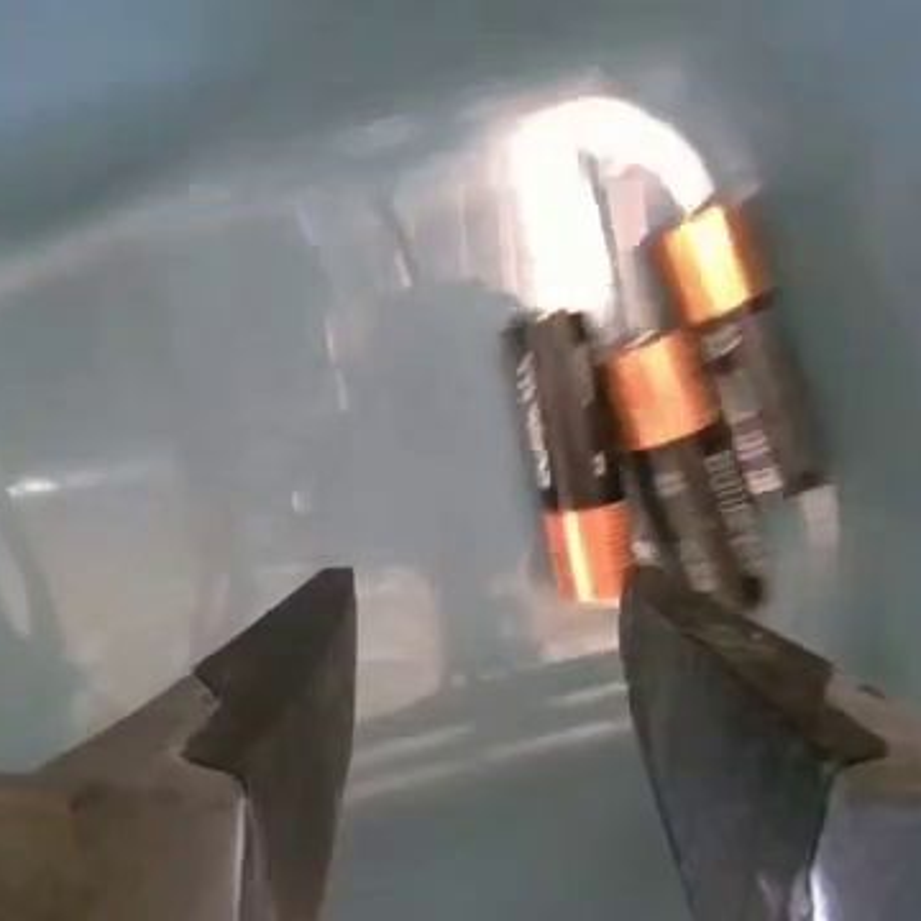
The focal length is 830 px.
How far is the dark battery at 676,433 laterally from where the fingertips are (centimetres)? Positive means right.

3

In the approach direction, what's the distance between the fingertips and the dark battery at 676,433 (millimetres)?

28

